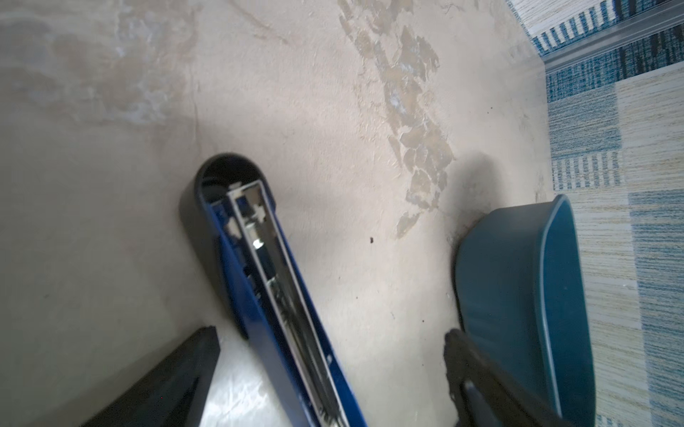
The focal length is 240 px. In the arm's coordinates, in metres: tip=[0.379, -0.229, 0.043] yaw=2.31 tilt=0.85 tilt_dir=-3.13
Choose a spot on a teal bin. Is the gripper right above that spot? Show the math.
Teal bin: pixel (518, 273)
Going straight down, the gripper lands at: (324, 342)
Error right in the image ≈ 0.157 m
Error up in the image ≈ 0.015 m
Image right, in the arm's axes = (cos(yaw), sin(yaw)) = (cos(2.31), sin(2.31)) = (-0.674, 0.739)
Image up, in the arm's axes = (-sin(yaw), cos(yaw)) = (-0.739, -0.674)
Move = error right × image right + error up × image up = 0.157 × (-0.674, 0.739) + 0.015 × (-0.739, -0.674) = (-0.117, 0.106) m
Target = tip + move = (0.379, -0.229) + (-0.117, 0.106) = (0.262, -0.123) m
Length of the move = √((-0.117)² + 0.106²) = 0.158 m
Lined up (within 0.02 m)? 0.158 ≥ 0.02, so no
